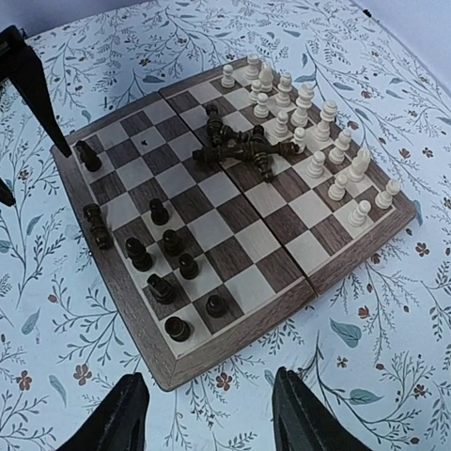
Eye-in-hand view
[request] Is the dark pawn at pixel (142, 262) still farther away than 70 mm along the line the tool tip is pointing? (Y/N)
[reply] Y.
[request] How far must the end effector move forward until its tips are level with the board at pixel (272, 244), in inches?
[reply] Estimated 6.7 in.
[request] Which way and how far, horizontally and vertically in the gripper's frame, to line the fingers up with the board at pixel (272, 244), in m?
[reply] The in-plane displacement from the gripper axis to the board at pixel (272, 244) amounts to 0.057 m to the right and 0.042 m down.
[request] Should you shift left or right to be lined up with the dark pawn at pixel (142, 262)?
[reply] Looks like left.
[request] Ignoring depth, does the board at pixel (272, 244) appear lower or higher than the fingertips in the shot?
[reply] The board at pixel (272, 244) is higher in the shot.
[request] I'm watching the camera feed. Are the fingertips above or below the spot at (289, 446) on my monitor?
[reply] In the frame, the fingertips are above the spot at (289, 446).
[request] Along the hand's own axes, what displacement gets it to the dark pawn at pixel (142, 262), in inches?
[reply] Shift 2.0 in to the left, 2.0 in down and 6.1 in forward.
